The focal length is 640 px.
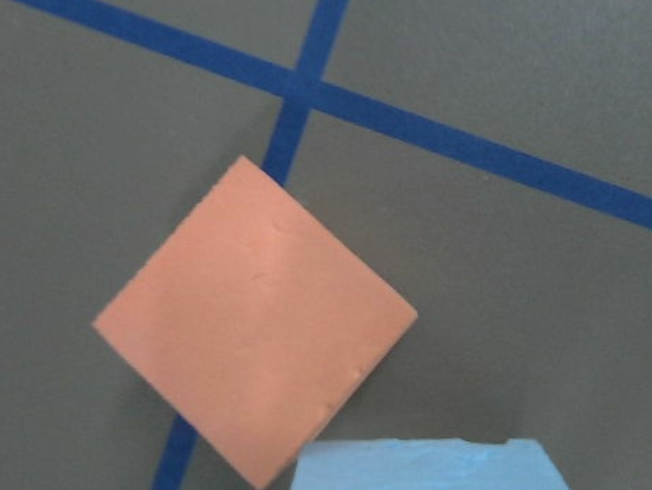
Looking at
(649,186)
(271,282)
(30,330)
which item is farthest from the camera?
(30,330)

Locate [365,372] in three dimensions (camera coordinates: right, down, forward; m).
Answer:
(0.010, 0.033, 0.169)

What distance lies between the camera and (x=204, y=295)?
0.172 metres

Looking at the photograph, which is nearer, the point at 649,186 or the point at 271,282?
the point at 271,282

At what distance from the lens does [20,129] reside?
0.239 meters

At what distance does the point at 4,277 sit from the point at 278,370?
0.127 metres

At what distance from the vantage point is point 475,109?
0.717 ft

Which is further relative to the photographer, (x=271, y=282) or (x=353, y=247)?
(x=353, y=247)

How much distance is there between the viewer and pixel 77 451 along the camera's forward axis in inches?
9.44

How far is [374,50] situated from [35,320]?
15.5cm

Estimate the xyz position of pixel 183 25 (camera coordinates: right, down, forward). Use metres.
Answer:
(-0.050, -0.077, 0.230)

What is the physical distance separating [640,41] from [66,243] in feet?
0.696

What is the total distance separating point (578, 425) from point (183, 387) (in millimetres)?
134

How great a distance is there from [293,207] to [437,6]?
0.327 ft

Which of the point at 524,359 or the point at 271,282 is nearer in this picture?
the point at 271,282

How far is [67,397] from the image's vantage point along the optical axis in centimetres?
24.0

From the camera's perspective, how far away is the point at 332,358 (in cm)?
16.9

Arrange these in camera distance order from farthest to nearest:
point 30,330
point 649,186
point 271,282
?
point 30,330 → point 649,186 → point 271,282

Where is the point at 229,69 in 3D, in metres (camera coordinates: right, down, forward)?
(-0.034, -0.062, 0.229)

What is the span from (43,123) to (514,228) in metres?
0.171

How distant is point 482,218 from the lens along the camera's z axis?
219 mm

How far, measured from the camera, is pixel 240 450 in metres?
0.174

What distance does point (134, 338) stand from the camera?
0.176m
